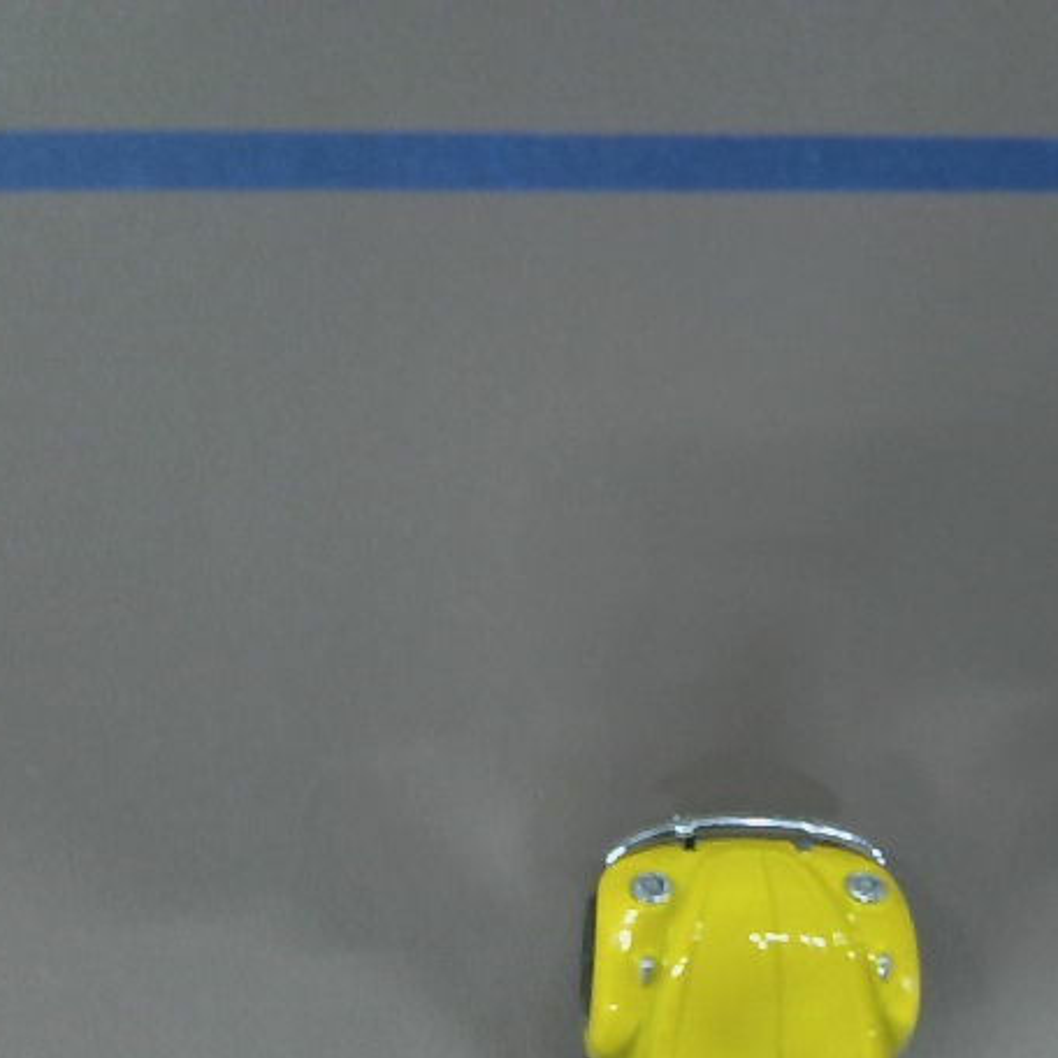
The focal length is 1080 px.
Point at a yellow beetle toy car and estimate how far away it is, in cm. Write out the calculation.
Location: (750, 950)
Opposite edges: (585, 965), (919, 965)
Size in the image = 919 - 585 = 334 px
Real size ≈ 4.4 cm
Depth = focal length * real size / size in the image = 1080 * 4.4 / 334 = 14.2 cm
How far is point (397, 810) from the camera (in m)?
0.170
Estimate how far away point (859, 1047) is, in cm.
13.1
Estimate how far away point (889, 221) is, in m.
0.189
